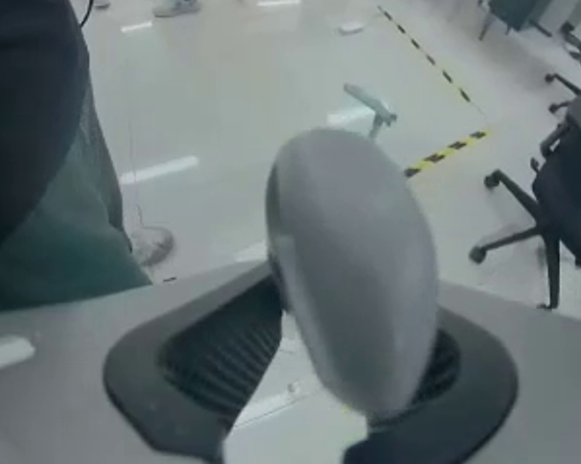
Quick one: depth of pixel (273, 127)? 1.269 meters.
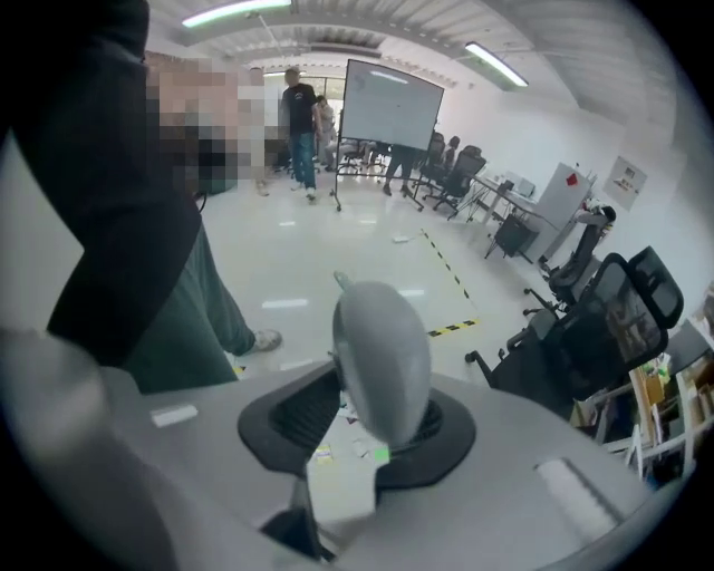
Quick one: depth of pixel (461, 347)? 1.026 meters.
